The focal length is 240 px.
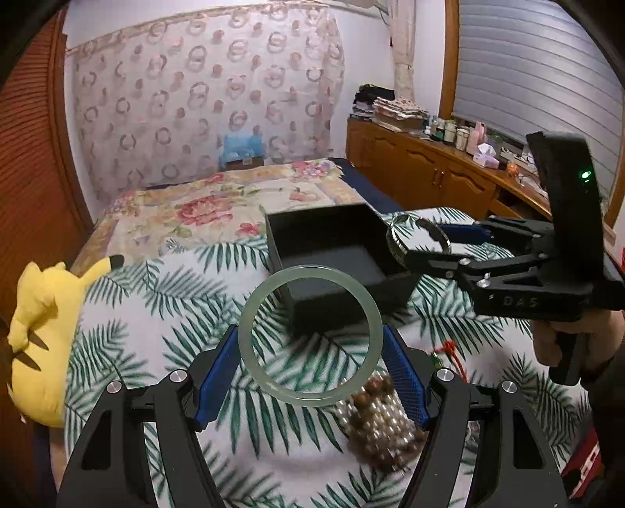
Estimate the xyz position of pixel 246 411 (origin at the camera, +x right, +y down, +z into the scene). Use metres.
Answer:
(-0.052, 0.115, 0.161)

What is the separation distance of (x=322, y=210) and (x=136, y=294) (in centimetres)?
25.3

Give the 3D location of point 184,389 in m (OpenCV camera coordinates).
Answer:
(-0.044, 0.042, 0.066)

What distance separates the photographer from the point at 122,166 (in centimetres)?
137.6

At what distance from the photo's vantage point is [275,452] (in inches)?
5.41

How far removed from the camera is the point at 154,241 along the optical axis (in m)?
0.779

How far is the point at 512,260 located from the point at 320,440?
183 mm

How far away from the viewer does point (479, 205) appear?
104.0 cm

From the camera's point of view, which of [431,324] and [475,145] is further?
[475,145]

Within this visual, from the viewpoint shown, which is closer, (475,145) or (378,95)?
(475,145)

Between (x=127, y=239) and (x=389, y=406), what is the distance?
1018mm

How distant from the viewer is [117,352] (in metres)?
0.177

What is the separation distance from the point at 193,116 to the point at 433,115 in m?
1.907

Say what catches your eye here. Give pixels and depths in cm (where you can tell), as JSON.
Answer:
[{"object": "wooden cabinet", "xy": [429, 172], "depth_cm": 130.9}, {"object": "silver cuff", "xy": [395, 238]}, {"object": "pale green jade bangle", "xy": [250, 308]}, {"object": "yellow plush toy", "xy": [35, 339]}, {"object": "palm-leaf cloth", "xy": [156, 331], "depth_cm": 20.4}, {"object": "open black jewelry box", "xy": [331, 230], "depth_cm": 29.5}]

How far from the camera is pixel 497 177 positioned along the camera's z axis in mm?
904

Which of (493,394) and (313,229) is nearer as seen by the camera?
(493,394)

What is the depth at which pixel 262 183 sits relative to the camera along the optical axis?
115.9 centimetres

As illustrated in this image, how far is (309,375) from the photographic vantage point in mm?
188
